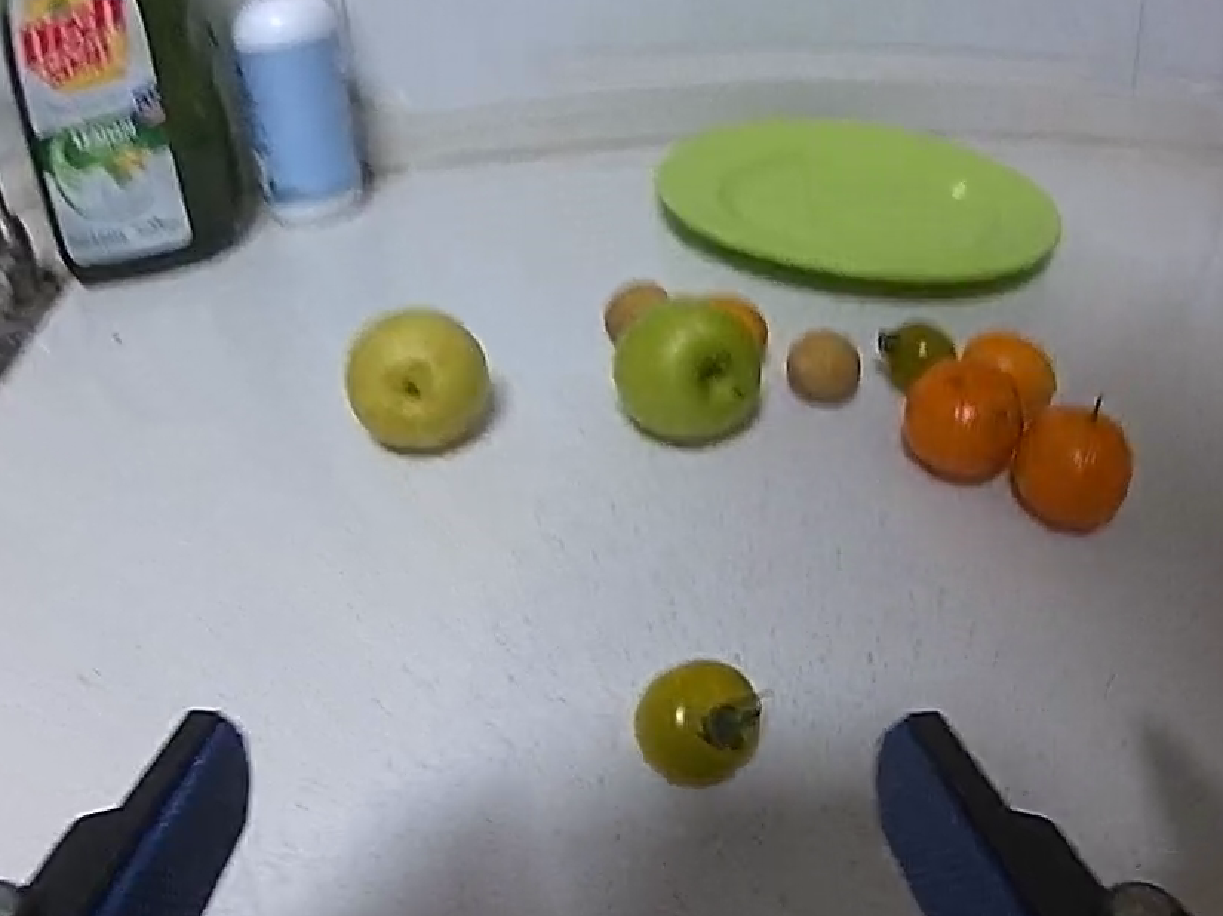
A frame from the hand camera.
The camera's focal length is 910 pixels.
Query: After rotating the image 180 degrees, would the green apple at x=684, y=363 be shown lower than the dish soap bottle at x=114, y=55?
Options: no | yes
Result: no
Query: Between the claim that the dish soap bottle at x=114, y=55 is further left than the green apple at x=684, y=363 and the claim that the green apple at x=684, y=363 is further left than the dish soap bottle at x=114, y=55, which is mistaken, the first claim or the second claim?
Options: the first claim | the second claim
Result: the second claim
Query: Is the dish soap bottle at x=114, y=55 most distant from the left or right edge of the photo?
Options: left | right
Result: right
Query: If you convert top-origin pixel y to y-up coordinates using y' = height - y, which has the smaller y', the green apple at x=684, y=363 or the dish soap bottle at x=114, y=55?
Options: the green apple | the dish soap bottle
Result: the green apple
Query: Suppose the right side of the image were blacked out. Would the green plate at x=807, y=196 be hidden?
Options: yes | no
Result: yes
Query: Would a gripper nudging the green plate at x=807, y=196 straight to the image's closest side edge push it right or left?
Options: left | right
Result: right
